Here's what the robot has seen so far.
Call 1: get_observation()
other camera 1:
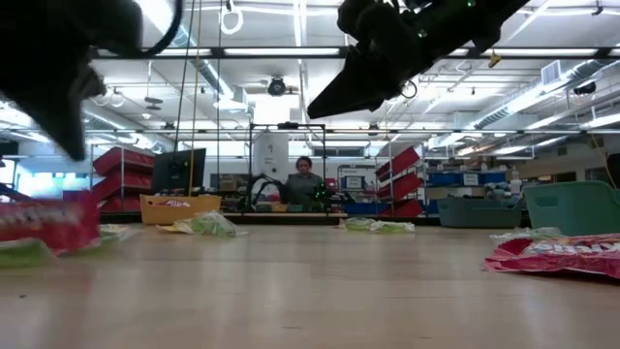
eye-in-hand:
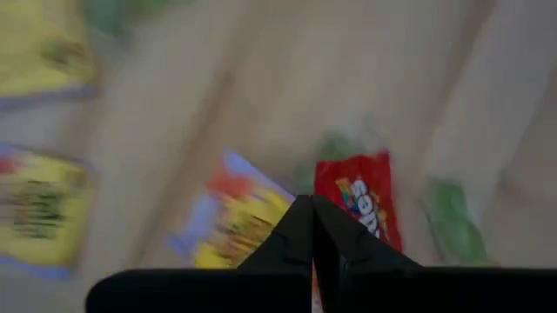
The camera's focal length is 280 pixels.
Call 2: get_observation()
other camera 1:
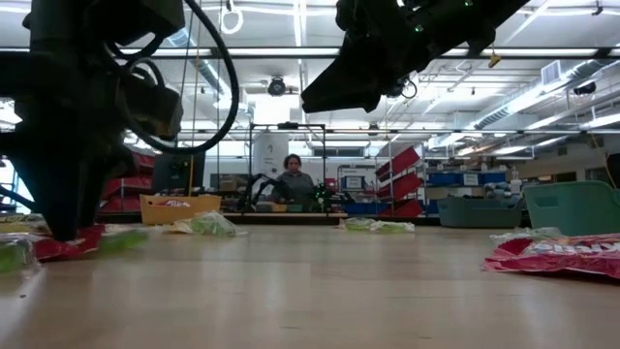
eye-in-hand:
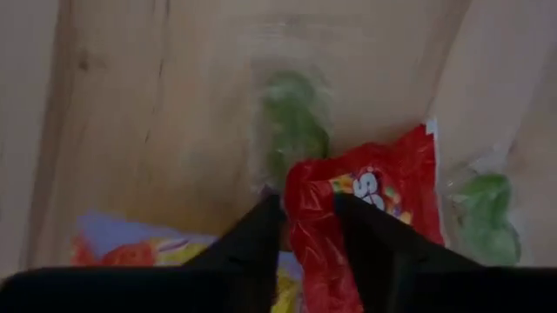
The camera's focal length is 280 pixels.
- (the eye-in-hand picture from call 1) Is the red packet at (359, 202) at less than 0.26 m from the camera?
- yes
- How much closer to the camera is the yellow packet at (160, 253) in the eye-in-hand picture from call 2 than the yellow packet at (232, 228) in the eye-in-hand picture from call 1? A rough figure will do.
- 0.08 m
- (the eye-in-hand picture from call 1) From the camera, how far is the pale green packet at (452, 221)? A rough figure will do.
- 0.17 m
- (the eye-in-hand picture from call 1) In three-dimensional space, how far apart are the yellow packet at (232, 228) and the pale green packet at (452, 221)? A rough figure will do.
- 0.13 m
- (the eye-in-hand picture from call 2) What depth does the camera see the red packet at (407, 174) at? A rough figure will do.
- 0.11 m
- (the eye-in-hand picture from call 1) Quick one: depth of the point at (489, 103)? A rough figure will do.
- 0.17 m
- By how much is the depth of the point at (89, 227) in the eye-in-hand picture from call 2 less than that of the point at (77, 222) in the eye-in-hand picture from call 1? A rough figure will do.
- 0.10 m
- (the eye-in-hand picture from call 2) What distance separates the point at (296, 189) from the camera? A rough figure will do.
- 0.10 m
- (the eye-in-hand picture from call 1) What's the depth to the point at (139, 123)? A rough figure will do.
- 0.19 m
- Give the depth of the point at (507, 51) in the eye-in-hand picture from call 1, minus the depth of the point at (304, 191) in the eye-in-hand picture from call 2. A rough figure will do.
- 0.08 m
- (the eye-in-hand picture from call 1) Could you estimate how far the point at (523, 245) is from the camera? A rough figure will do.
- 0.17 m
